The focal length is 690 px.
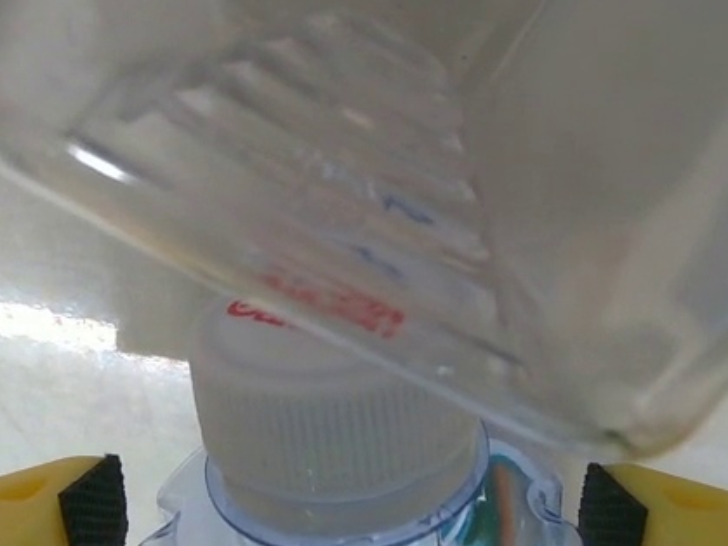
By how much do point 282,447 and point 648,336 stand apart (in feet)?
0.200

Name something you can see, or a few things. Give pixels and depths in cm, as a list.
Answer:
- ribbed white cap (322,430): 7.7 cm

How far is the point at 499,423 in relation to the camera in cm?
10.8

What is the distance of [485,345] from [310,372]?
0.117 ft

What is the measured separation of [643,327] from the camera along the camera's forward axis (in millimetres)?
106

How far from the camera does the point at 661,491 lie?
82mm

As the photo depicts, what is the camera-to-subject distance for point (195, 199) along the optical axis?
0.315ft

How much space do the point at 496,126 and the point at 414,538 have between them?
5.4 cm

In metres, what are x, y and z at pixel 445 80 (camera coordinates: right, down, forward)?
(0.011, -0.026, 0.091)

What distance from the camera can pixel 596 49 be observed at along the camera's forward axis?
0.293 feet

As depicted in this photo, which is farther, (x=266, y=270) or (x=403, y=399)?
(x=266, y=270)

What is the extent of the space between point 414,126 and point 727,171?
4.4 centimetres

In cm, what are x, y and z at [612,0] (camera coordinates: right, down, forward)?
(3.2, -3.5, 8.7)

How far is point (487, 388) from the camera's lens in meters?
0.105

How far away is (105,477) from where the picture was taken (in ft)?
0.286

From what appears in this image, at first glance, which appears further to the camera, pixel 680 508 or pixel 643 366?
pixel 643 366

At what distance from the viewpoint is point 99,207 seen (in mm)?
98
